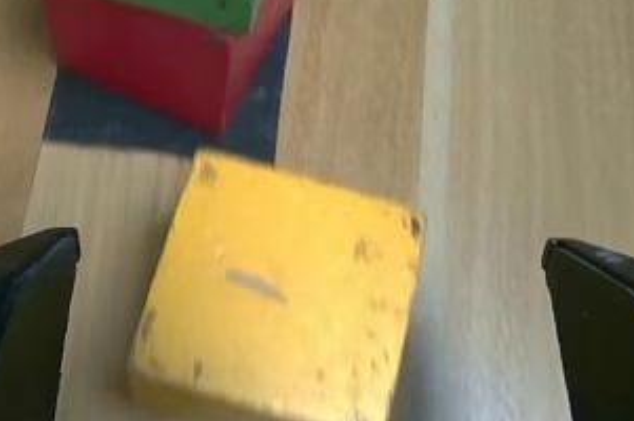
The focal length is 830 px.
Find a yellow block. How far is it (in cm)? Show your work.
Location: (274, 316)
Opposite edges: (156, 271), (405, 327)
Size in the image = √((405 - 156)² + (327 - 271)²) = 255 px
True size ≈ 3.9 cm
Distance from the camera = focal length × true size / size in the image = 830 × 3.9 / 255 = 12.7 cm
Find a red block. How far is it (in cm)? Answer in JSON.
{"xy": [171, 64], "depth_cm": 15.8}
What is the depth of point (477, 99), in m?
0.188
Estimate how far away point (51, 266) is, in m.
0.108
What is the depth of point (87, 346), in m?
0.160
